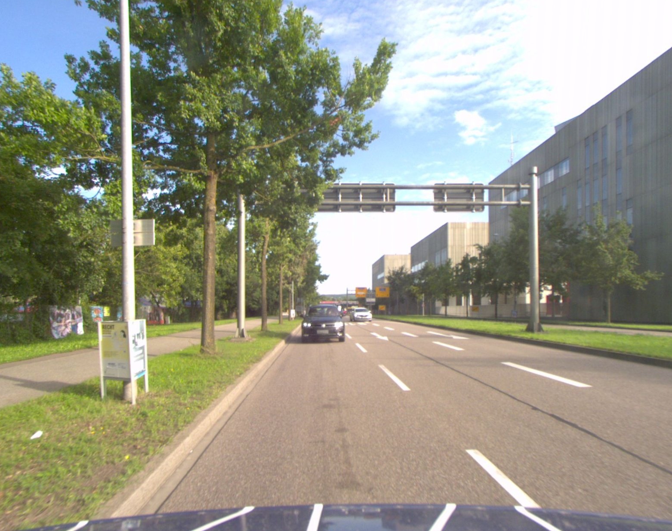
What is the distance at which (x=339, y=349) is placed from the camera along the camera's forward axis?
14308 mm

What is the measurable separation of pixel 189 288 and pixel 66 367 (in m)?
29.4

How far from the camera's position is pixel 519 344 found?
14868 mm

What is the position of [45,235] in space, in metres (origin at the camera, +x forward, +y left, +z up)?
(13.60, 10.36, 1.03)

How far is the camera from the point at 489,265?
5089 centimetres

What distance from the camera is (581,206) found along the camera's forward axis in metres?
47.4

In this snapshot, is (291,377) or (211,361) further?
(211,361)

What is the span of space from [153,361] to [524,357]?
10684 millimetres

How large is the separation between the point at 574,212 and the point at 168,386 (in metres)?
52.1

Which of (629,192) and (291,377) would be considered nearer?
(291,377)

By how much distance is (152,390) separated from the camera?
22.3ft

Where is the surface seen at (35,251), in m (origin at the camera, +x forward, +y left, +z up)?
(15.89, 12.58, 0.55)

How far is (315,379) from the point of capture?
855cm

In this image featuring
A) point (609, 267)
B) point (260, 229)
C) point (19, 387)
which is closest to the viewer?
point (19, 387)

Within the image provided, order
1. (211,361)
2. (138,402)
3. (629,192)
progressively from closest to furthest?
1. (138,402)
2. (211,361)
3. (629,192)

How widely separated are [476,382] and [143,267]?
2900 centimetres

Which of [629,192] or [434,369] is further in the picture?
[629,192]

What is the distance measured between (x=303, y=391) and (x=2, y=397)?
524 centimetres

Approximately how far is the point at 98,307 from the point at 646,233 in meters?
45.8

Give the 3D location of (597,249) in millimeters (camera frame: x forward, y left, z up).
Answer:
(32377, -20574, 1034)

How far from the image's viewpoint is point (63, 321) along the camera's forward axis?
65.4 feet

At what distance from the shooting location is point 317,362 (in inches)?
438

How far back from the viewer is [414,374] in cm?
908
